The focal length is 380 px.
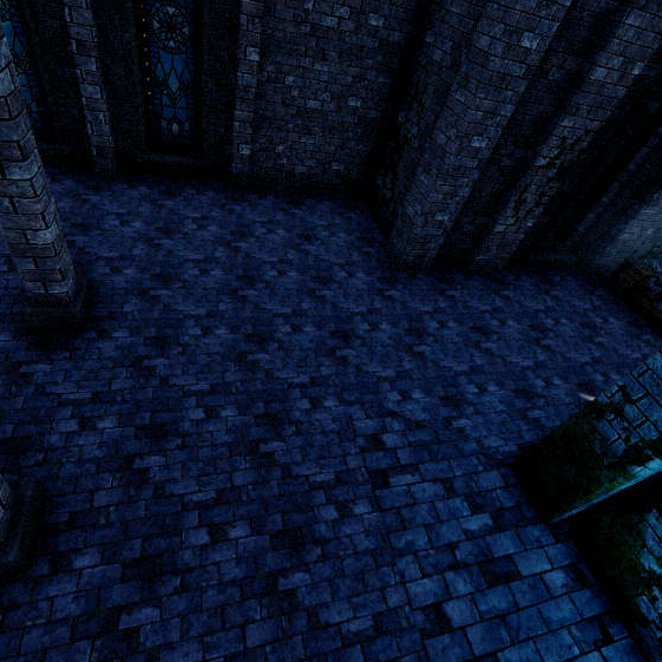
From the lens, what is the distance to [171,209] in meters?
8.07

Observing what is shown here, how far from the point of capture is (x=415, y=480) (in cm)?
527

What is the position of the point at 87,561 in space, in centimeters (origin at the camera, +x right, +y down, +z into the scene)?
(-243, 228, 376)

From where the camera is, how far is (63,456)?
4.31m

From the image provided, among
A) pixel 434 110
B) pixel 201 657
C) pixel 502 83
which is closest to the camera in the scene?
pixel 201 657

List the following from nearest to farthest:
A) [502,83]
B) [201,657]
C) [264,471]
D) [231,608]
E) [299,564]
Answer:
[201,657], [231,608], [299,564], [264,471], [502,83]

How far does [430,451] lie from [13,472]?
17.0 feet

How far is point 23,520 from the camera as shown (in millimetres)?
3423

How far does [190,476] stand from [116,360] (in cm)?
206

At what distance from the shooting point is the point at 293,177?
9.62 meters

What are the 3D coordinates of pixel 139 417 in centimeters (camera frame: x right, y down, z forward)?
(-249, 111, 484)

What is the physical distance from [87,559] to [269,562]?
1818mm

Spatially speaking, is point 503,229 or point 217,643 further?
point 503,229

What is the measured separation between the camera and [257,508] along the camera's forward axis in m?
4.49

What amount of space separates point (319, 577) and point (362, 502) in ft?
3.25

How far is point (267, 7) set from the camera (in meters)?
6.89

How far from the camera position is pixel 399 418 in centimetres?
587

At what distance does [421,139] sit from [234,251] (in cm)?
460

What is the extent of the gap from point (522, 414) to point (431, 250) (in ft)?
12.3

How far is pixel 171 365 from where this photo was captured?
547 centimetres

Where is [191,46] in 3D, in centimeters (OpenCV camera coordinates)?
(-287, -586, 735)

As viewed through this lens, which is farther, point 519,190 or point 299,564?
point 519,190

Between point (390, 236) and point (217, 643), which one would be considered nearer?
point (217, 643)
